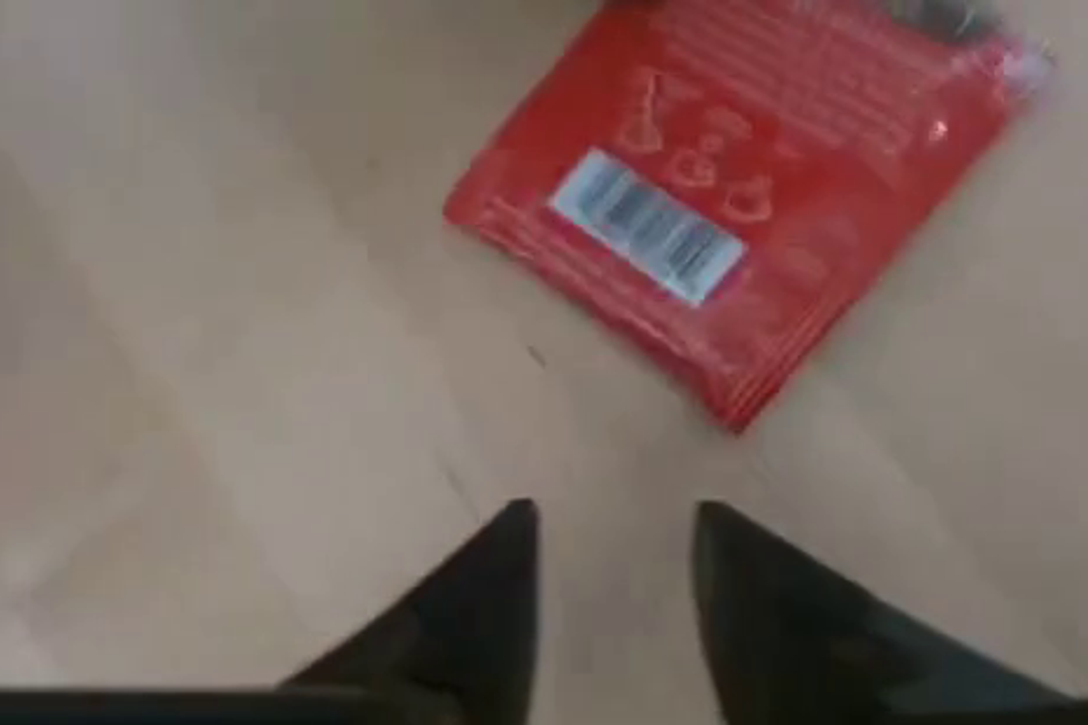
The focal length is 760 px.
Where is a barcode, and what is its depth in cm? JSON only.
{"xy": [625, 211], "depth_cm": 12.1}
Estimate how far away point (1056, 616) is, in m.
0.109
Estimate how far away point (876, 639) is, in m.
0.067
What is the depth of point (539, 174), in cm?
12.5
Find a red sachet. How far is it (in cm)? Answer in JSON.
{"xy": [712, 174], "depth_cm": 11.9}
